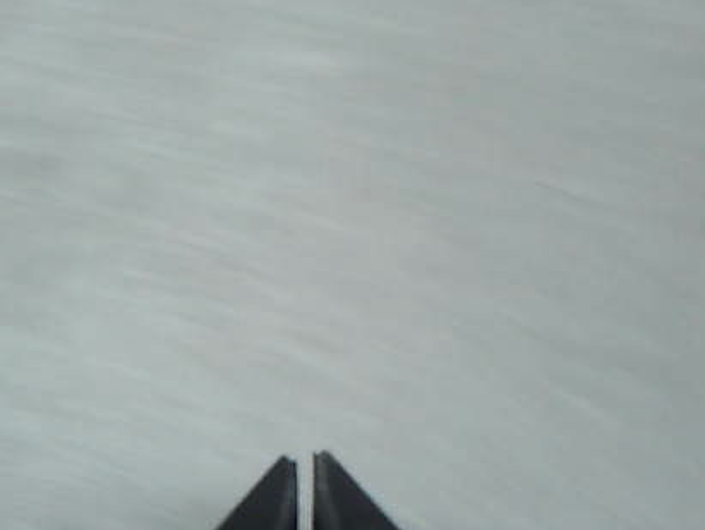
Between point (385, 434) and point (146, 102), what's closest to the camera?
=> Point (385, 434)
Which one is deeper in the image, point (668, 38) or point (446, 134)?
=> Point (668, 38)
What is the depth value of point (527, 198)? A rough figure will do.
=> Approx. 17 inches
